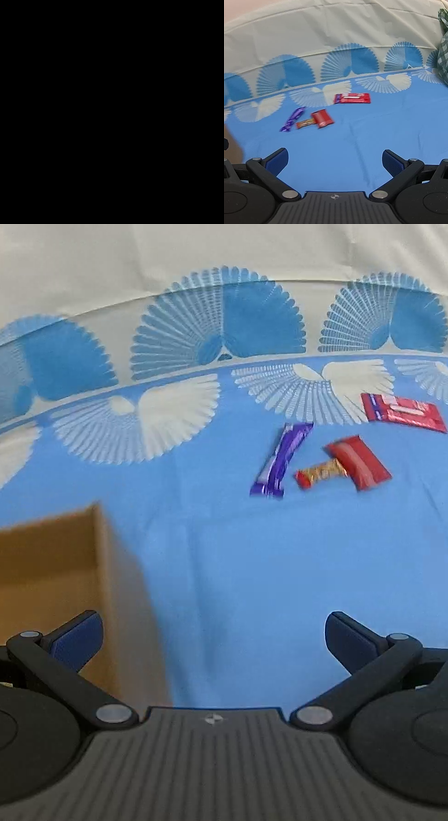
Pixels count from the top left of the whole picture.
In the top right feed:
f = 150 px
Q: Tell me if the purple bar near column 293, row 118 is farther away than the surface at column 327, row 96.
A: No
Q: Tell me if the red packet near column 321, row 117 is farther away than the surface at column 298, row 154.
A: Yes
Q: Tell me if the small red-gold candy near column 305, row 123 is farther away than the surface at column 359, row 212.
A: Yes
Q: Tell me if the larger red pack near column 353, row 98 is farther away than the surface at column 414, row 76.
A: No
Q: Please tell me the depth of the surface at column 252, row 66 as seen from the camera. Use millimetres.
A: 583 mm
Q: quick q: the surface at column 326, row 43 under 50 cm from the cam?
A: No
